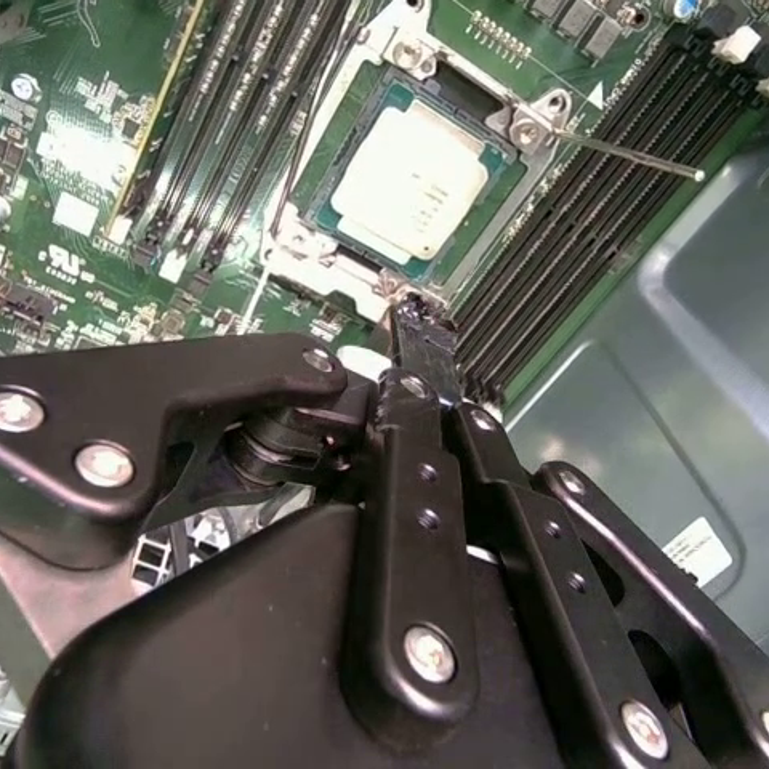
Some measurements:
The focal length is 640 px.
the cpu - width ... 0.042 meters
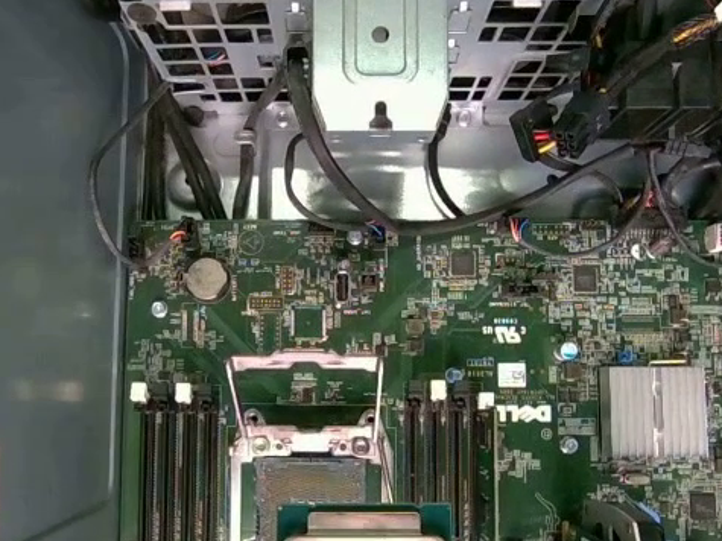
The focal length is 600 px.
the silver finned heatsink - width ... 0.046 meters
